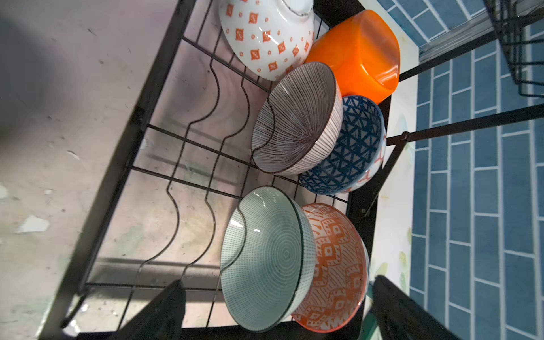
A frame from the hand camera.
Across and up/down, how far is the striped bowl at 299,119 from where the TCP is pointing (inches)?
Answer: right: 1.2 inches, up: 1.6 inches
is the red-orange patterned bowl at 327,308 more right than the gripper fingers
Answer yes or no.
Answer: yes
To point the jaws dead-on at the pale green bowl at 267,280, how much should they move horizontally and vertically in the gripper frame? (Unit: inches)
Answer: left: 0.3 inches, down: 3.4 inches
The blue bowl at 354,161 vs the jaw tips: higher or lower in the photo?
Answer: higher
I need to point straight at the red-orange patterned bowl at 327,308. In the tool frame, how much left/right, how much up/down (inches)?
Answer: right: 2.2 inches, down: 4.9 inches
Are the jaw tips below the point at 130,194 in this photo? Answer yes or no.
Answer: yes
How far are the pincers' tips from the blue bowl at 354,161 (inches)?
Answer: 7.9 inches
